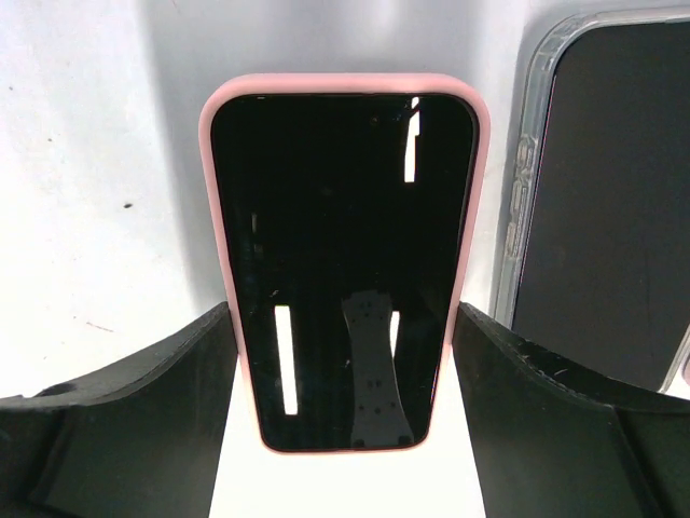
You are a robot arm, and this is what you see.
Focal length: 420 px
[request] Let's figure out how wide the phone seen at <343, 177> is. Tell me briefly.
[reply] The phone seen at <343, 177>: about 0.076 m.
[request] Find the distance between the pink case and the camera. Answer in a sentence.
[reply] It's 0.105 m away.
